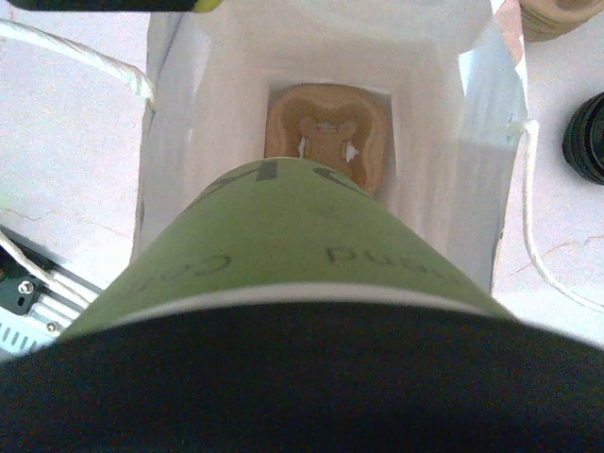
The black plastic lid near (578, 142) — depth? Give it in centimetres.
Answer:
33.2
